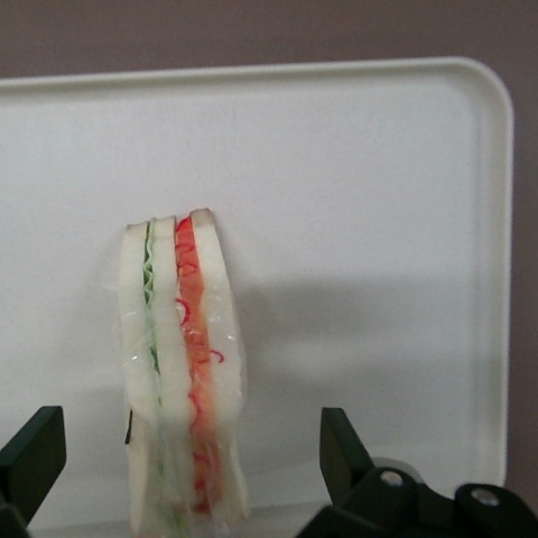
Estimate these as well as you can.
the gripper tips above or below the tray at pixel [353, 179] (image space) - below
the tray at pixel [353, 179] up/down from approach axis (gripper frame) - 0.091 m up
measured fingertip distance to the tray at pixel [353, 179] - 0.152 m
